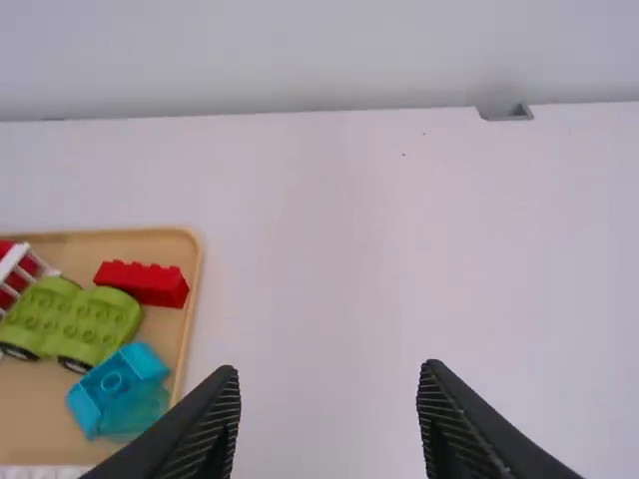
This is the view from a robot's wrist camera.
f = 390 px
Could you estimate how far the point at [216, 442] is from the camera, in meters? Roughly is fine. Roughly 0.08 meters.
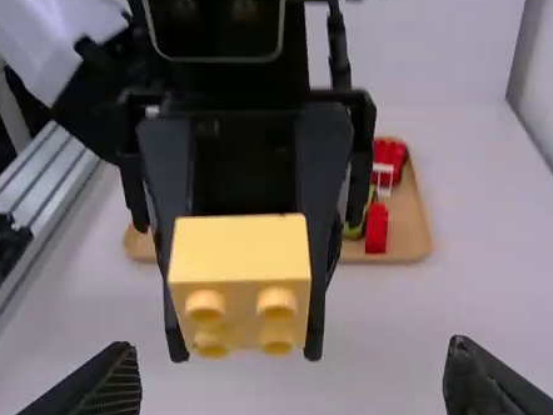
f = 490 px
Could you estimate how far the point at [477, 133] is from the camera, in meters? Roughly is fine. Roughly 0.77 meters.
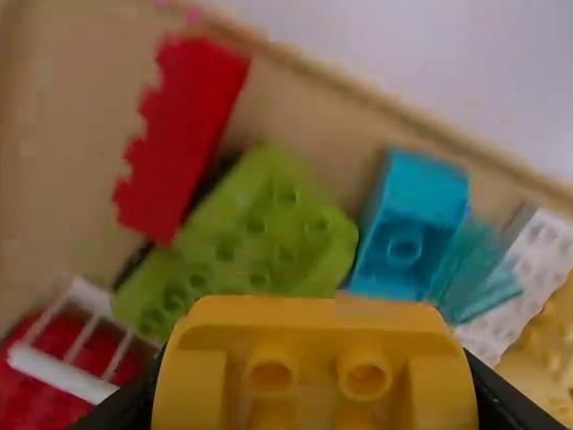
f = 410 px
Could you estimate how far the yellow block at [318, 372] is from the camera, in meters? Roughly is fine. Roughly 0.07 meters.
